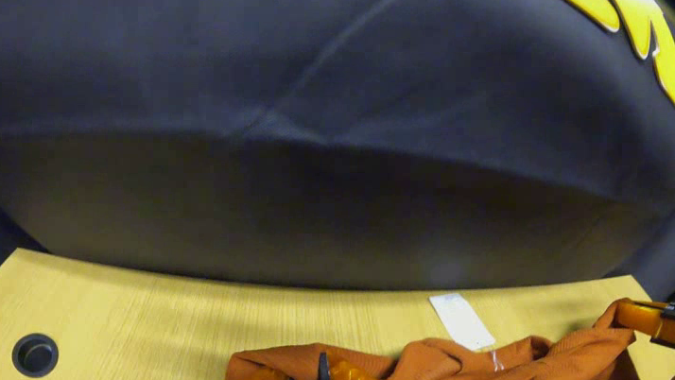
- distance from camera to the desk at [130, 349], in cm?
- Around 16.7cm
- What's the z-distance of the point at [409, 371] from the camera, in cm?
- Around 17.7cm
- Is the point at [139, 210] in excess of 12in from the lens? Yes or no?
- No
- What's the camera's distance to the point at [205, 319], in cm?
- Around 21.7cm
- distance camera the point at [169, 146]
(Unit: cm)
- Around 17.4cm
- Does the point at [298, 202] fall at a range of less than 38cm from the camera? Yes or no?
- Yes
